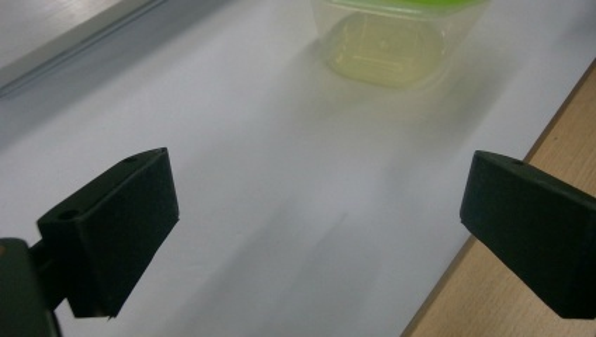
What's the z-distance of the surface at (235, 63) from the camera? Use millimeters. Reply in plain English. It's about 188 millimeters away.
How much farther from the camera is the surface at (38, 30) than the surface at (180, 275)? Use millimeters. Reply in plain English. It's 66 millimeters deeper.
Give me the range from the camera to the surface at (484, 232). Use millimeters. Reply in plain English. 80 millimeters or so.
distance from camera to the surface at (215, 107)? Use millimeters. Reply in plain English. 172 millimeters, roughly.
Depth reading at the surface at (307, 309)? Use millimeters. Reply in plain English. Roughly 118 millimeters.
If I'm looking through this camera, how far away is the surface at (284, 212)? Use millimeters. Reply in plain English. Close to 138 millimeters.
